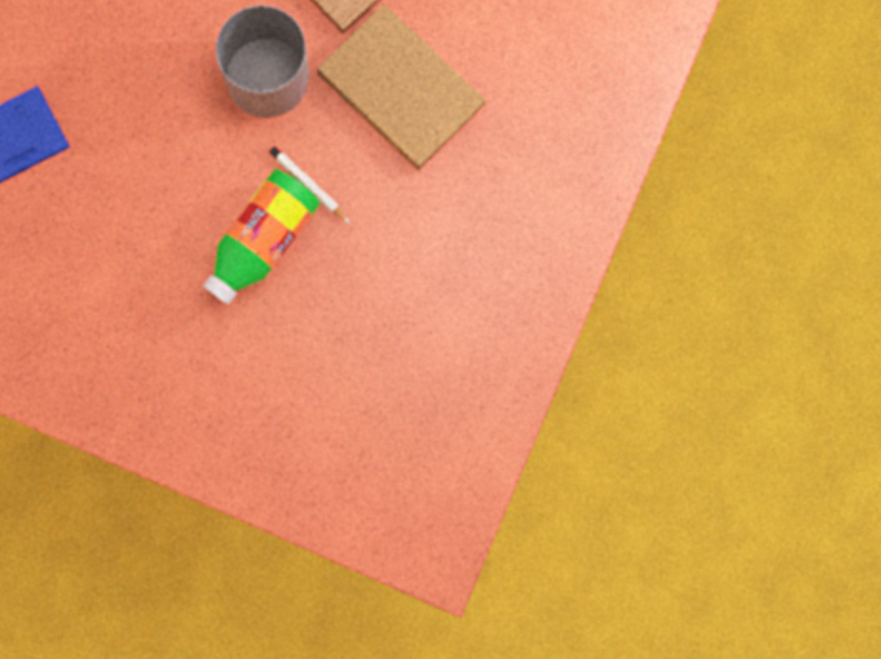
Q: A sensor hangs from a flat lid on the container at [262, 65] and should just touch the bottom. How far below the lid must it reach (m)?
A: roughly 0.082 metres
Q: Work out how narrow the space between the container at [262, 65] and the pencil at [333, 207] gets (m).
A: roughly 0.030 metres
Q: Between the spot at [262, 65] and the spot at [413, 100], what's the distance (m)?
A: roughly 0.156 metres
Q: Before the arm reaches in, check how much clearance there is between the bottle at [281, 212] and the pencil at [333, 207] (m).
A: roughly 0.006 metres
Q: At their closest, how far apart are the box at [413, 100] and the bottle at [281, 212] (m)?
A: roughly 0.095 metres
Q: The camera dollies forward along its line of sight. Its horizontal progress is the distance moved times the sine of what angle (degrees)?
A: roughly 8 degrees
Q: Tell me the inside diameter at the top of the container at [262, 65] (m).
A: roughly 0.082 metres
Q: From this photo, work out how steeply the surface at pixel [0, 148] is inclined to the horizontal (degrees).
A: roughly 0 degrees
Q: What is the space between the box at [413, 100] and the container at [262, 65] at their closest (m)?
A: roughly 0.009 metres
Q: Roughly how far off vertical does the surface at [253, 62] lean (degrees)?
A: roughly 90 degrees
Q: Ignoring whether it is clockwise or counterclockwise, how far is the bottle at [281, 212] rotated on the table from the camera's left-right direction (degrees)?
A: roughly 54 degrees
